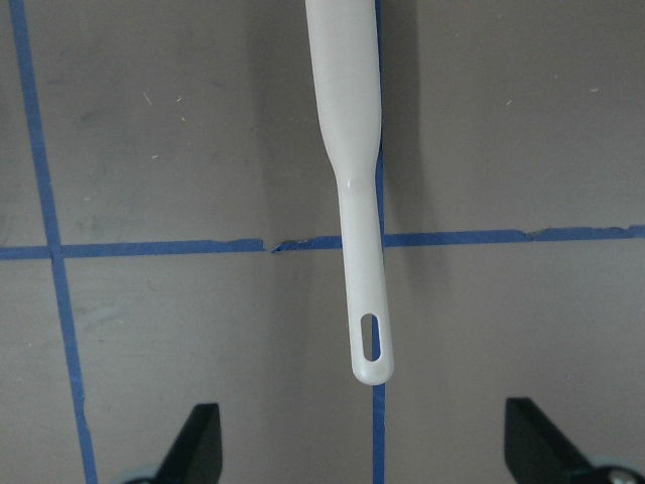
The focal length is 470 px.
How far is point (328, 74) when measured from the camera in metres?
0.266

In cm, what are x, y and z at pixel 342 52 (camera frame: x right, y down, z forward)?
(1.0, -10.7, 26.3)

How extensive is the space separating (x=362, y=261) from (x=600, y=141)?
7.91 inches

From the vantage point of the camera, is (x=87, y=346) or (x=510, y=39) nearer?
(x=510, y=39)

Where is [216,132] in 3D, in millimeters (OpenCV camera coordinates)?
(-75, -78, 328)

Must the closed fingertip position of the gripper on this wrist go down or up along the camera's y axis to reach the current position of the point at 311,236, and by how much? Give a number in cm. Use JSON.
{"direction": "up", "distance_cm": 6.3}

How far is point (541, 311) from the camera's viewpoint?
358mm

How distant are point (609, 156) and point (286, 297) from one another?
0.255m

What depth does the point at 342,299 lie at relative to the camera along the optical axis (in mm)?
355

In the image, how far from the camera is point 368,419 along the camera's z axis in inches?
14.81

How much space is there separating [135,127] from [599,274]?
0.356 meters

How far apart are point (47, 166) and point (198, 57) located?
0.436 feet

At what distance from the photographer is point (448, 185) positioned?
337 millimetres

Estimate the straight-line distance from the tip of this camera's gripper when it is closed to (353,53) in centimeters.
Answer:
19.5

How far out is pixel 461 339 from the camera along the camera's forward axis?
36.2 centimetres

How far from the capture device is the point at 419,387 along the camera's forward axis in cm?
37.1

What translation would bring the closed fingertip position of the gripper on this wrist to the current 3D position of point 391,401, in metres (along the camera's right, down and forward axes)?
(0.042, 0.068, 0.213)

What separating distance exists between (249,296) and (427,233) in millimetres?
141

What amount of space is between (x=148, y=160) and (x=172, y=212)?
0.130 ft

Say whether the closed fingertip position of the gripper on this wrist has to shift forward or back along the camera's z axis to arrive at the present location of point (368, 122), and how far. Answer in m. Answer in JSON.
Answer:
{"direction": "forward", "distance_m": 0.111}

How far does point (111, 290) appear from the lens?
0.352m

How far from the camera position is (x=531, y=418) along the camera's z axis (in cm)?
12.9

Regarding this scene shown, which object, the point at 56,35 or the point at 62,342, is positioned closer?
the point at 56,35

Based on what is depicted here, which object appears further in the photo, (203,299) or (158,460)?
(158,460)

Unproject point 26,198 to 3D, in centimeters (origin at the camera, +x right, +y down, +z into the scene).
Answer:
(-21.4, -3.3, 33.6)
